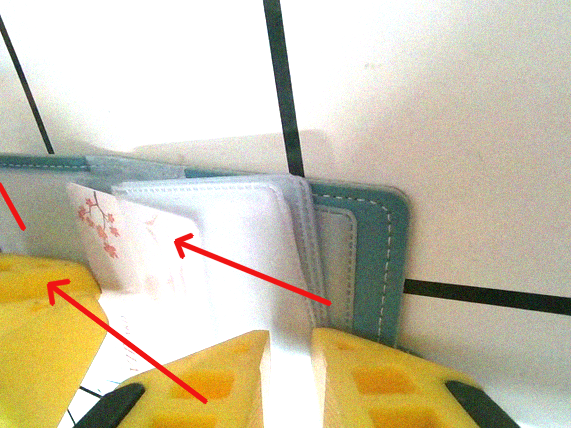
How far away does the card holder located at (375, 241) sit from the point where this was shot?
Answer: Around 3.0 inches
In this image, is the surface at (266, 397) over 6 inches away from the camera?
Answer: No
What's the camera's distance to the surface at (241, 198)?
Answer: Around 3.2 inches
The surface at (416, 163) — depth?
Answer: Around 2.7 inches
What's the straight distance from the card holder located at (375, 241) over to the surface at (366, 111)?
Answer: Around 1.1 inches
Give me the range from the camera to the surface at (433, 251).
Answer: Around 2.9 inches
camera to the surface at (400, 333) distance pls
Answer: Around 3.4 inches
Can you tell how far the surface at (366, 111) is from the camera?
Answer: Around 2.7 inches
